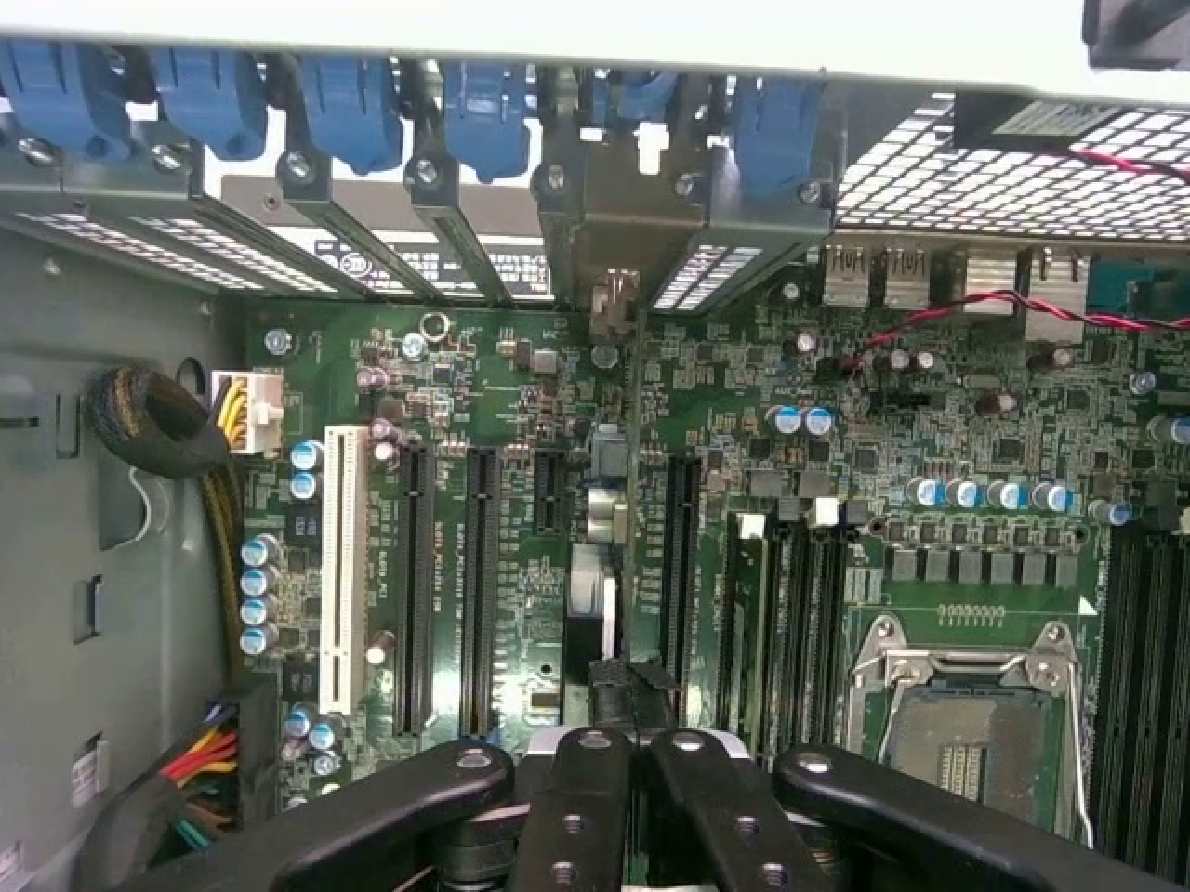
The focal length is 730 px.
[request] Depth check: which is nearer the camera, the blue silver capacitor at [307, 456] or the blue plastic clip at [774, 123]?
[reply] The blue plastic clip.
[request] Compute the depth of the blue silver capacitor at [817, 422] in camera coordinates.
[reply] 8.8 inches.
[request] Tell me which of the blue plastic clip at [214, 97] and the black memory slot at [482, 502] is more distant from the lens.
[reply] The black memory slot.
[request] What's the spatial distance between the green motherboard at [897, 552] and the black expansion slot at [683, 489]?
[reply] 2.8 inches.
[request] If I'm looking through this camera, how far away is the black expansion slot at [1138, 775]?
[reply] 9.3 inches.
